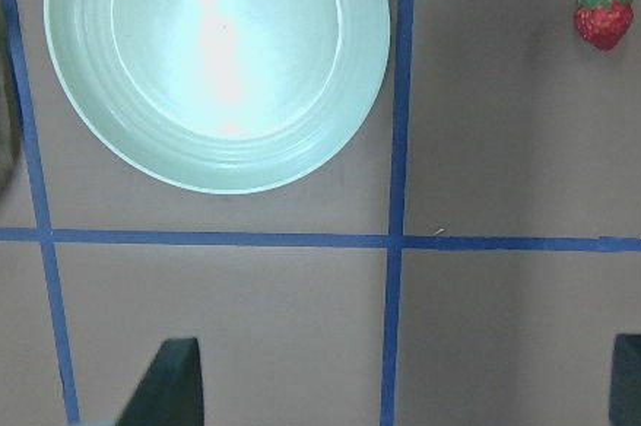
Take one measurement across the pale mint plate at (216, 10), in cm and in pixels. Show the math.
Physical size ≈ 19.6 cm
Opposite edges: (44, 17), (389, 17)
Size in pixels = 389 - 44 = 345 px
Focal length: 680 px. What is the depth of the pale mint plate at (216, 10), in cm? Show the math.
Depth = focal length * physical size / size in pixels = 680 * 19.6 / 345 = 38.6 cm
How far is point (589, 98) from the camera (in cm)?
42.8
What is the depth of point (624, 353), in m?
0.14
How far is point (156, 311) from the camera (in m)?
0.49
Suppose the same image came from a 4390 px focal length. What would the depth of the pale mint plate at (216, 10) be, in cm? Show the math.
Depth = focal length * physical size / size in pixels = 4390 * 19.6 / 345 = 249.4 cm
